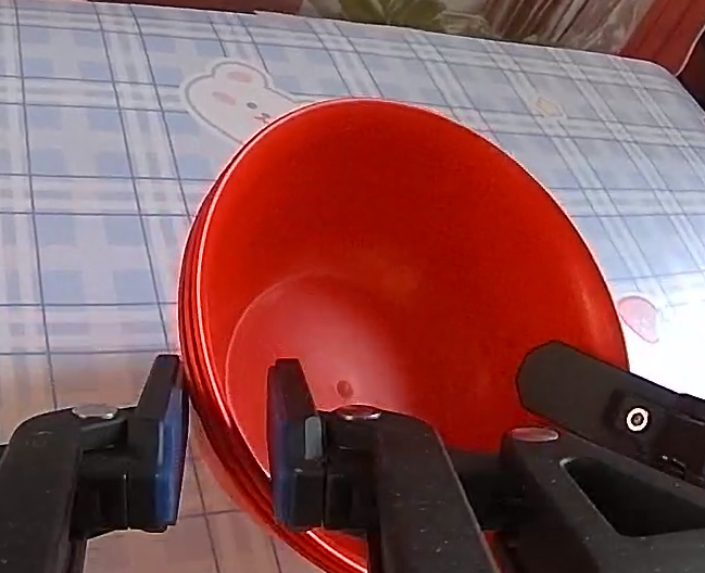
For my depth test, please say which of pixel x=646, y=432 and pixel x=29, y=559 is the farther object.
Answer: pixel x=646, y=432
Please verify whether the lens is less than 10in from pixel x=682, y=4.
Answer: no
How distant is pixel x=59, y=177 from pixel x=29, y=559?
Answer: 8.0in
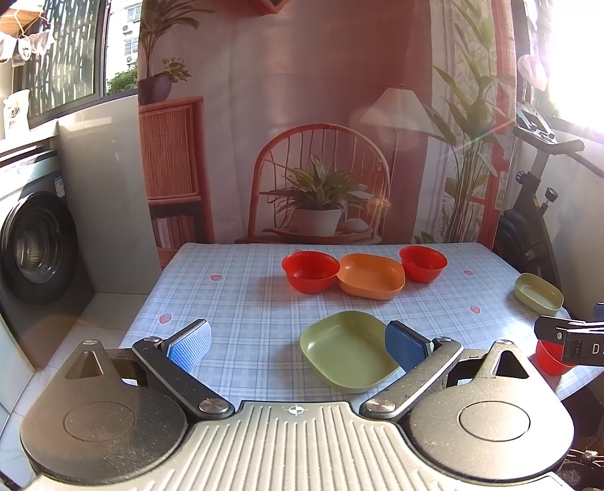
For my depth test, please say which of pixel x=383, y=241 and pixel x=276, y=254 is the farther object.
Answer: pixel x=383, y=241
Please verify whether the lens is less than 10in from pixel x=297, y=19.
Answer: no
How distant is pixel x=493, y=65 from pixel x=395, y=462?
Answer: 43.3in
